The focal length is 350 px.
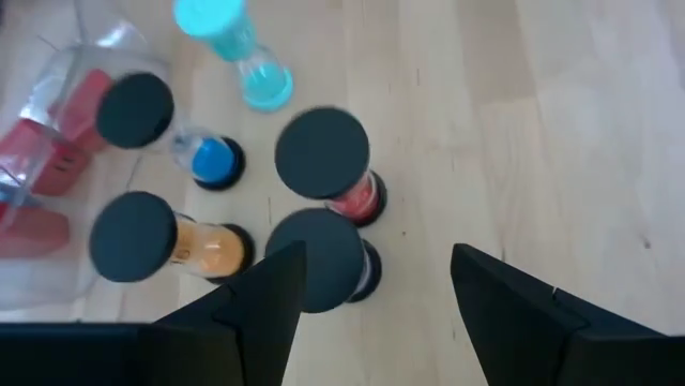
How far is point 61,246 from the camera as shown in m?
0.293

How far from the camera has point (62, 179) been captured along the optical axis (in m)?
0.298

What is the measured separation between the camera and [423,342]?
0.744 feet

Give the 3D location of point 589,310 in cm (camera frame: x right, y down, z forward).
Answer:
(4.6, 2.1, 6.4)

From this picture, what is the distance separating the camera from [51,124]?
310 millimetres

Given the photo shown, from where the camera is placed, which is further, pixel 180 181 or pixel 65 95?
pixel 65 95

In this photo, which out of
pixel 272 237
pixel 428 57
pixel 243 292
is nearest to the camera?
pixel 243 292

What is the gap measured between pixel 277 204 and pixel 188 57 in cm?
17.4

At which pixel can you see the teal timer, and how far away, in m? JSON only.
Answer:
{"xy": [230, 48], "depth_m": 0.221}

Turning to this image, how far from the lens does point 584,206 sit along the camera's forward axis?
0.755 ft

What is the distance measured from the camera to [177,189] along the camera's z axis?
0.949ft

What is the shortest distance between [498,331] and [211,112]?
0.291 m

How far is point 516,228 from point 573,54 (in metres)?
0.142

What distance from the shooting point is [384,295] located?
239 millimetres

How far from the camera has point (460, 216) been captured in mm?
243

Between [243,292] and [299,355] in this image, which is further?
[299,355]

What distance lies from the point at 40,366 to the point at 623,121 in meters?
0.312

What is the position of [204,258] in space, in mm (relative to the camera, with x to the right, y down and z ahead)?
(-88, 39, 216)
